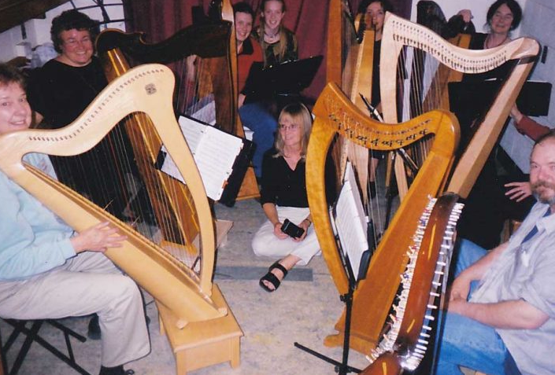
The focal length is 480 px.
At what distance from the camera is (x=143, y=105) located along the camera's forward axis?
1.51 metres

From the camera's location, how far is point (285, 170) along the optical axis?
3.00m

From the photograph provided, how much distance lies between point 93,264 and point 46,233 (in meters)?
0.36

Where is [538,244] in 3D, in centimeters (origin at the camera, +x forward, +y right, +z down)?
(179, 98, 21)

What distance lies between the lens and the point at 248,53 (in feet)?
12.7

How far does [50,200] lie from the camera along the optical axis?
168cm

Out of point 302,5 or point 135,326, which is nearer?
point 135,326

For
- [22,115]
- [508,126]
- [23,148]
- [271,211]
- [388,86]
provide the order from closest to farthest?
[23,148] → [22,115] → [388,86] → [271,211] → [508,126]

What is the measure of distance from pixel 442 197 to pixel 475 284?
4.29 ft

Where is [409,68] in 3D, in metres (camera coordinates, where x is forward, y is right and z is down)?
(3.54, 0.98, -0.88)

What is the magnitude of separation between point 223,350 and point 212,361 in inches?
3.3

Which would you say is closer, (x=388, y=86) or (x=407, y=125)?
(x=407, y=125)

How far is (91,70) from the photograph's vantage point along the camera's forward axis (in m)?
3.08

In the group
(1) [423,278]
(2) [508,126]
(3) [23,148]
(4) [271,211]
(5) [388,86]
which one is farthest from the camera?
(2) [508,126]

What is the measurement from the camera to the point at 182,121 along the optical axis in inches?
89.5

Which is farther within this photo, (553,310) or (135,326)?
(135,326)

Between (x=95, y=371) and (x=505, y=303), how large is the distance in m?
1.89

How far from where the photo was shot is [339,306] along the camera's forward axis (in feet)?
8.99

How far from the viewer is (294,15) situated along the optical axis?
477 centimetres

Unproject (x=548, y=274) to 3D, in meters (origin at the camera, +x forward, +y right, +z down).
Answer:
(1.62, 0.92, 0.30)

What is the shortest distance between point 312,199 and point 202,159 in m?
0.59

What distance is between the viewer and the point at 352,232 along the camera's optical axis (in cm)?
167

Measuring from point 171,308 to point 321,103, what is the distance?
1.14m
